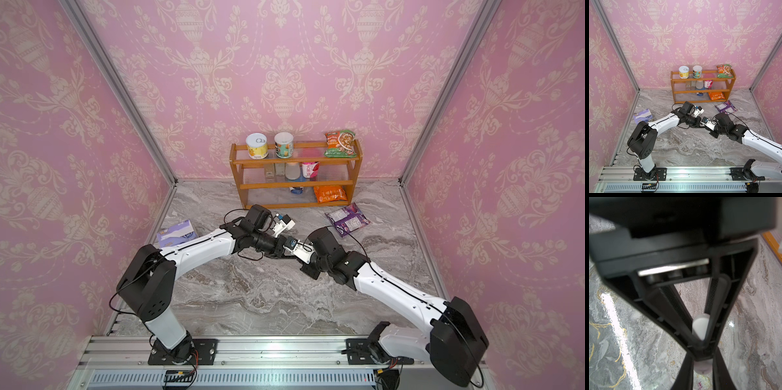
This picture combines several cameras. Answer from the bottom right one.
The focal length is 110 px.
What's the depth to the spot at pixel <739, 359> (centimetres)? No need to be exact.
21 centimetres
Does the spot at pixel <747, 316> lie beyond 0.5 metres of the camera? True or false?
false
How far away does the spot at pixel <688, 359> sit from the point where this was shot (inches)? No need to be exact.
3 inches
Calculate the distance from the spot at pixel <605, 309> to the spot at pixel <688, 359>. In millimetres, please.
212 millimetres
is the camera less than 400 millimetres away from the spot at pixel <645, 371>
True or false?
true
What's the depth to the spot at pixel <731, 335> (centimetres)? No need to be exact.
23 centimetres
